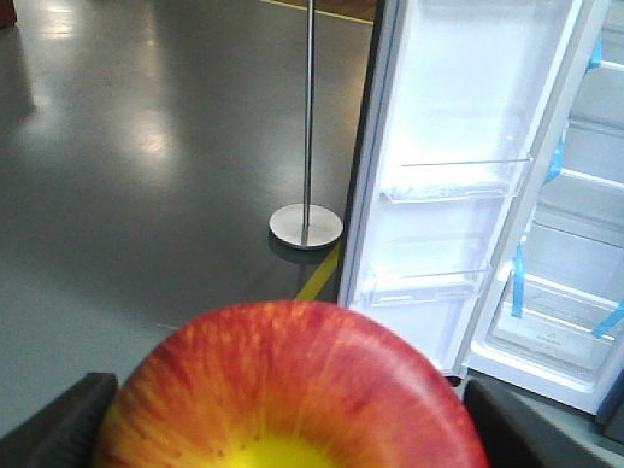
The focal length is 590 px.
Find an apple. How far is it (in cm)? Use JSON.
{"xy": [290, 446], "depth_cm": 9.1}
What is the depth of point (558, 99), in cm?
111.1
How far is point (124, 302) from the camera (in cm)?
186.5
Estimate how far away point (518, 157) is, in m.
1.175
